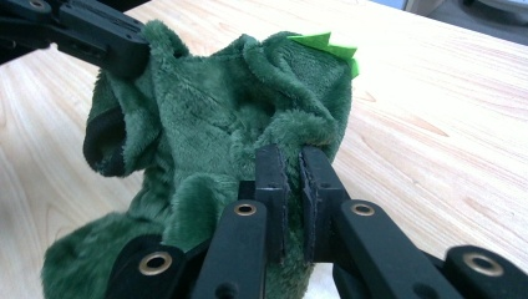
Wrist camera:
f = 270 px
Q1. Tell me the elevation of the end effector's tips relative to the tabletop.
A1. 9.7 cm

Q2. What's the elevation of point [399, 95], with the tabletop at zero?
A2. 0.0 cm

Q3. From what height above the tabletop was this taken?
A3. 19.0 cm

